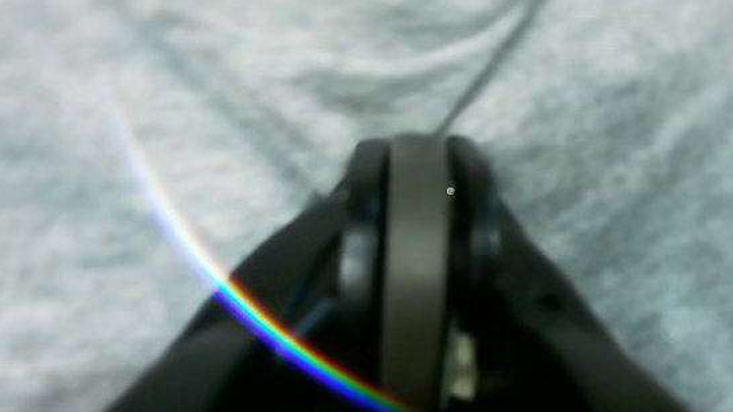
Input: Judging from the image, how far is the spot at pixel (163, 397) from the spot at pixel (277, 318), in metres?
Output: 0.017 metres.
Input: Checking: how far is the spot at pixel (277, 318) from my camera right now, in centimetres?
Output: 8.4 centimetres.
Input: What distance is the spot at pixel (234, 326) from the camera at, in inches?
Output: 3.2 inches.
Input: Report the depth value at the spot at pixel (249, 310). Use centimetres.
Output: 8.5 centimetres.
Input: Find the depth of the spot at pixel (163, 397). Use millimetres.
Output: 71 millimetres.
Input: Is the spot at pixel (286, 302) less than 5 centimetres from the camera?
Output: No.
